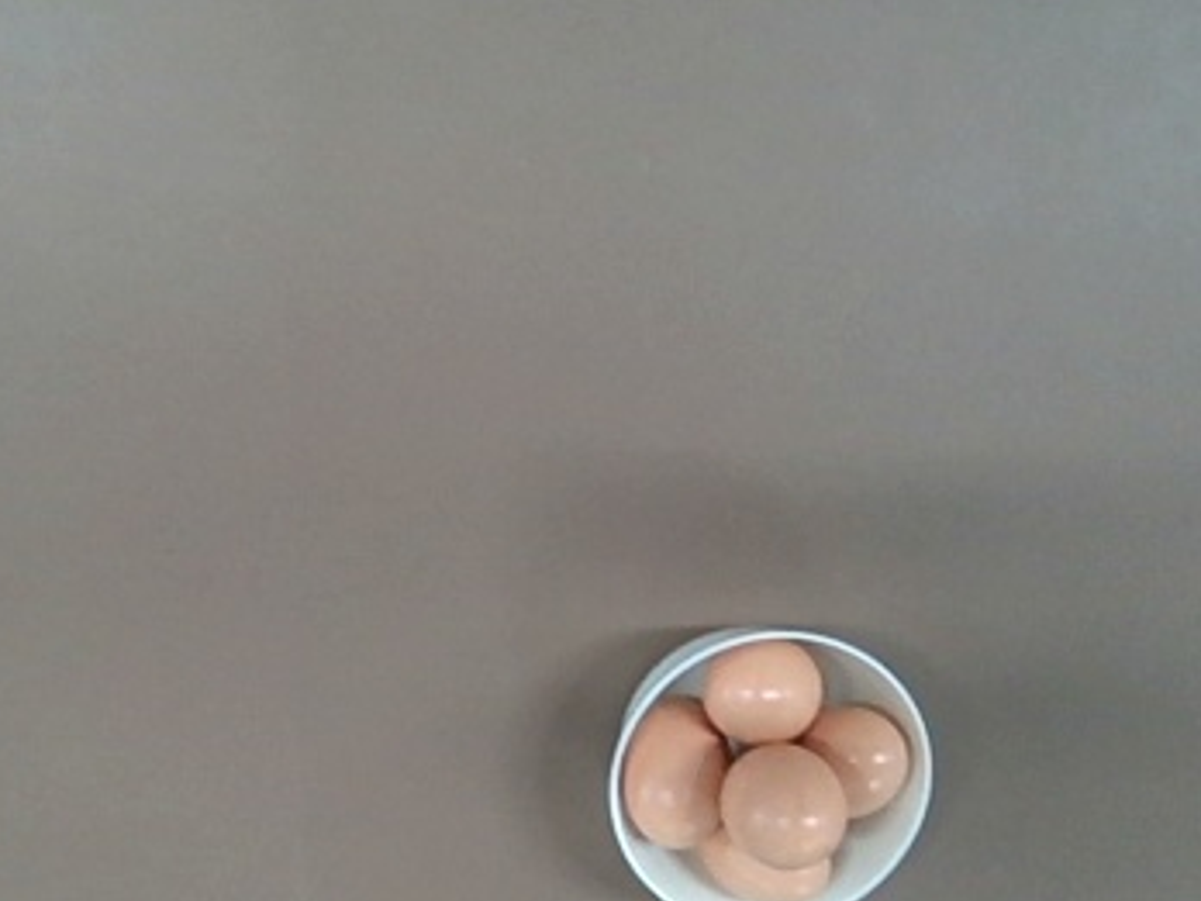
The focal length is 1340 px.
Input: Should a planner that only sees the left half of the picture be able to grasp the orange-brown egg @ x=781, y=792?
Output: no
Input: In a per-half count of items, which half's total, right or left, does the bowl @ x=878, y=844 add to?
Output: right
Input: Which image half, right or left, should the arm drop a lid in so it shares a side with the part of the bowl @ x=878, y=844?
Output: right
